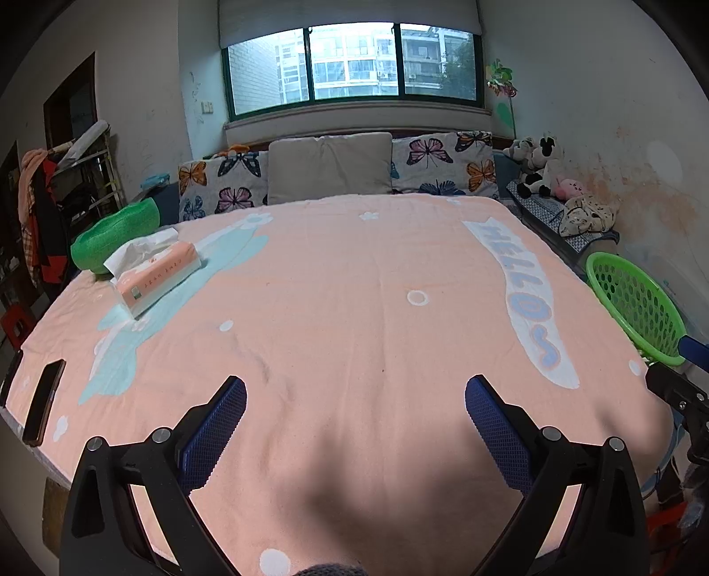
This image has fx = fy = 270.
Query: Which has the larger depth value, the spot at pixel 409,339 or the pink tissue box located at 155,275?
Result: The pink tissue box located at 155,275 is the farther one.
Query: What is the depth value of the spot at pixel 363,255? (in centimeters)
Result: Looks like 40.0 centimeters.
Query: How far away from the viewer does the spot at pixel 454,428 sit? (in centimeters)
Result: 18.3 centimeters.
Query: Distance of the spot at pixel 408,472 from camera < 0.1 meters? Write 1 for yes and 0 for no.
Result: 0
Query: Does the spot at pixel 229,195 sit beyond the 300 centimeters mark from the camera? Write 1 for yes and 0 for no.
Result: 0
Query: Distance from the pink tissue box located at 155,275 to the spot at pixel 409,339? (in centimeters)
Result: ~37.9 centimeters
